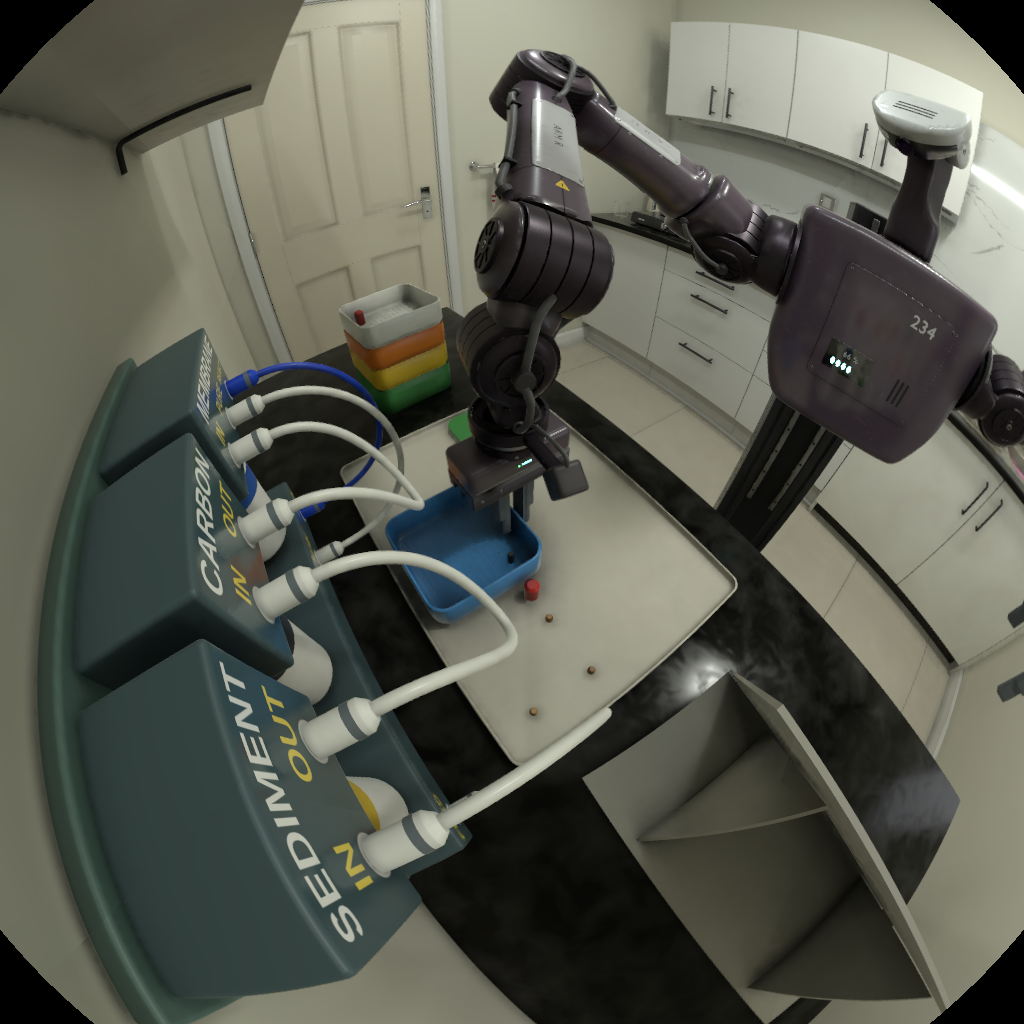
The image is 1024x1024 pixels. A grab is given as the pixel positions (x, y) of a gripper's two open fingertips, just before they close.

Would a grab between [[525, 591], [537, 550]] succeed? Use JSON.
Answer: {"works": false, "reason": "finger_hits_object"}

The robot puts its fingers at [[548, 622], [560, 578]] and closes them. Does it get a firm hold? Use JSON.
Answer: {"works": false, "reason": "misses"}

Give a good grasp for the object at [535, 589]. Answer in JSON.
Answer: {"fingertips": [[514, 592], [548, 594]]}

